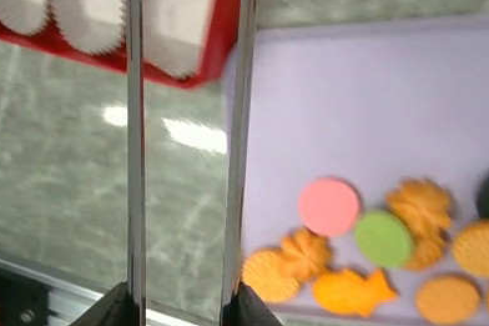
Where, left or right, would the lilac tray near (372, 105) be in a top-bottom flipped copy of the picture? Right
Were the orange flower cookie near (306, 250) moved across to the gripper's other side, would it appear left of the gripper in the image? Yes
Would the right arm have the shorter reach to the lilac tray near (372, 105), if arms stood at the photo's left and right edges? Yes
